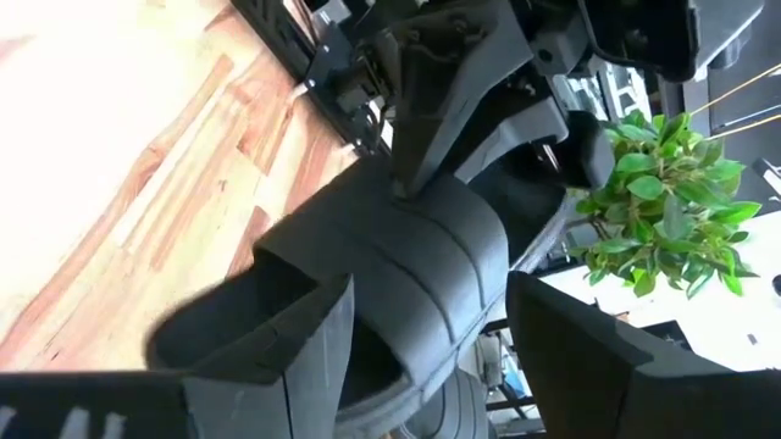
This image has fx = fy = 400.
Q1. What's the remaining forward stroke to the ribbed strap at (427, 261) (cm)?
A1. 3.9 centimeters

